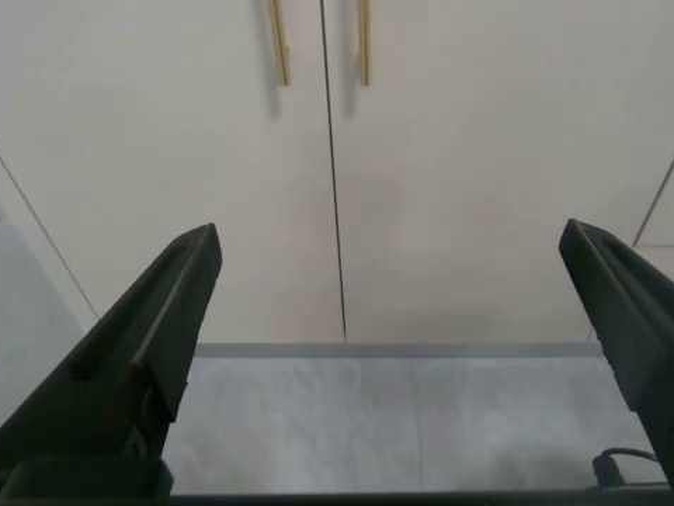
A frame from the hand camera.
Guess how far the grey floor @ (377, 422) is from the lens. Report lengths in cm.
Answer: About 78.4 centimetres
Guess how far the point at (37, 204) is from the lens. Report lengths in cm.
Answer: About 61.1 centimetres
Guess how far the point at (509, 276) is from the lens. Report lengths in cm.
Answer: About 67.4 centimetres
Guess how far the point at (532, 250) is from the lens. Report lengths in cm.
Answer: About 64.0 centimetres
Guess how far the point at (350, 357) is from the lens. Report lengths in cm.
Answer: About 88.6 centimetres
